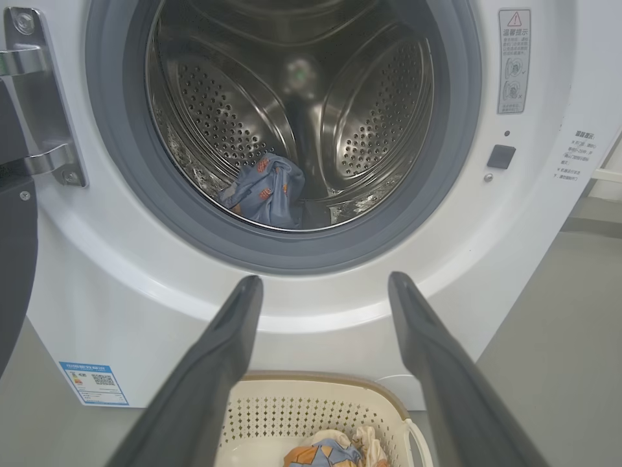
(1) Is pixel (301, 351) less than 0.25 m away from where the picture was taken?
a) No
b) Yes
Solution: a
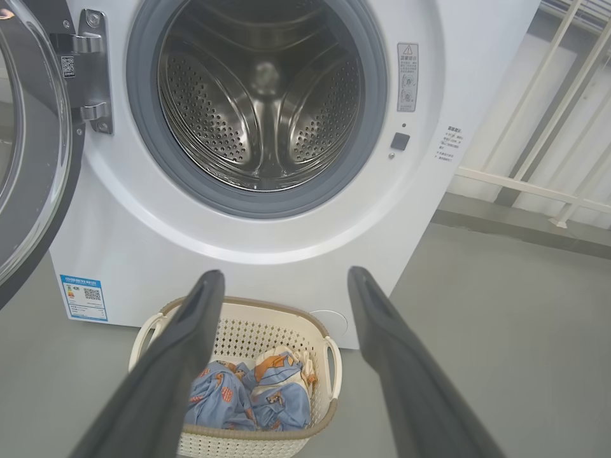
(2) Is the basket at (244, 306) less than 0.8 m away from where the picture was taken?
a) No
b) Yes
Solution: b
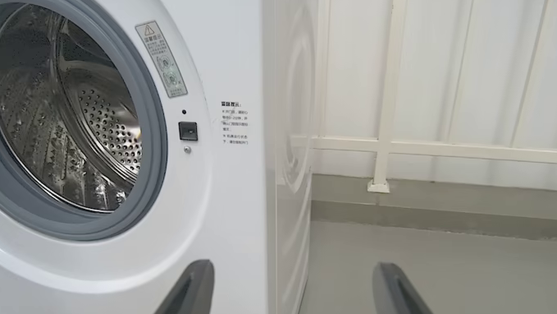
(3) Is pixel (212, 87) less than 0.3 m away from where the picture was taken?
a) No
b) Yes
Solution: a
